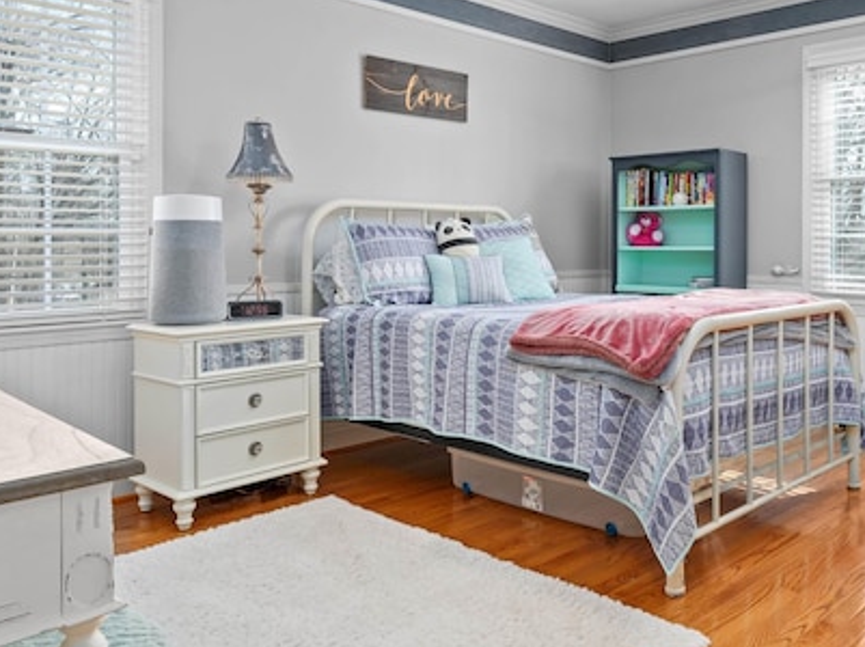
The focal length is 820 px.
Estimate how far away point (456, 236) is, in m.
4.15
